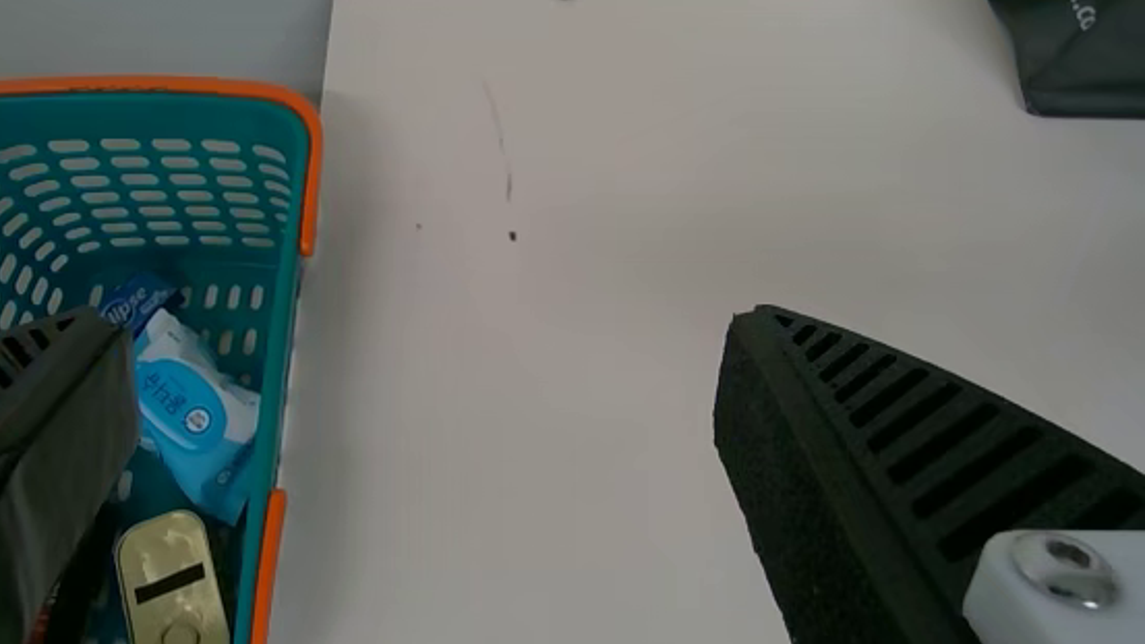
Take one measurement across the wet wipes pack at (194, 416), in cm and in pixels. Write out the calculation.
Actual span ~ 6.2 cm
Edge pixels: (160, 453), (229, 381)
Span in the image = sqrt((229 - 160)**2 + (453 - 381)**2) = 100 px
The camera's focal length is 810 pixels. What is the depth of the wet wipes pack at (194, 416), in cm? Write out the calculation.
Depth = focal length * actual span / span in the image = 810 * 6.2 / 100 = 50.2 cm
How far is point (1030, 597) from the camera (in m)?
0.061
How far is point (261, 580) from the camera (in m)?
0.349
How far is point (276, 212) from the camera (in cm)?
58.2
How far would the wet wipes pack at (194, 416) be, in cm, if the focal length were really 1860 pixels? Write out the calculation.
Depth = focal length * actual span / span in the image = 1860 * 6.2 / 100 = 115.3 cm
